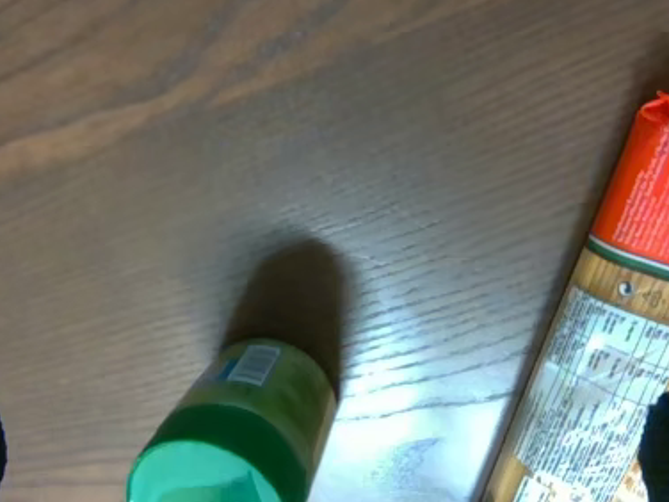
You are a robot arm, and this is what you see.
distance camera the point at (191, 91)
Use m. Leave out the unit.
0.251

What's the camera depth reading for the point at (260, 346)? Use m. Leave out the unit.
0.268

The point at (239, 461) and the point at (265, 255): which of them is farther from the lens?
point at (265, 255)

Is the gap between the camera and the point at (184, 105) smaller than 0.5 metres? Write 1 for yes and 0 for no.
1

